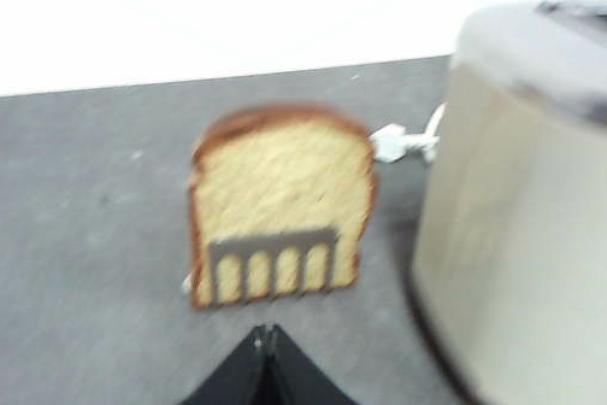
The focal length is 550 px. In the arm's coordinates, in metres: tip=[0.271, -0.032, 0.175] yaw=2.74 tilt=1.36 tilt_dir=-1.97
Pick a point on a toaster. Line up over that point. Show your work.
Toaster: pixel (526, 268)
Where the gripper would land: below the image
Offset right in the image ~ 0.110 m
Offset up in the image ~ 0.090 m
Image right, in the arm's axes = (cos(yaw), sin(yaw)) = (cos(2.74), sin(2.74)) = (-0.920, 0.391)
Image up, in the arm's axes = (-sin(yaw), cos(yaw)) = (-0.391, -0.920)
Move = offset right * image right + offset up * image up = 0.110 * (-0.920, 0.391) + 0.090 * (-0.391, -0.920) = (-0.136, -0.040) m
Target = tip + move = (0.271, -0.032) + (-0.136, -0.040) = (0.135, -0.072) m
Length of the move = sqrt((-0.136)**2 + (-0.040)**2) = 0.142 m
Lined up before moving (within 0.02 m)? 0.142 >= 0.02, so no
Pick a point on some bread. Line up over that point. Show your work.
Bread: pixel (280, 170)
Where the gripper would land: below the image
Offset right in the image ~ 0.008 m
Offset up in the image ~ 0.174 m
Image right, in the arm's axes = (cos(yaw), sin(yaw)) = (cos(2.74), sin(2.74)) = (-0.920, 0.391)
Image up, in the arm's axes = (-sin(yaw), cos(yaw)) = (-0.391, -0.920)
Move = offset right * image right + offset up * image up = 0.008 * (-0.920, 0.391) + 0.174 * (-0.391, -0.920) = (-0.075, -0.157) m
Target = tip + move = (0.271, -0.032) + (-0.075, -0.157) = (0.196, -0.189) m
Length of the move = sqrt((-0.075)**2 + (-0.157)**2) = 0.174 m
Lined up before moving (within 0.02 m)? 0.174 >= 0.02, so no
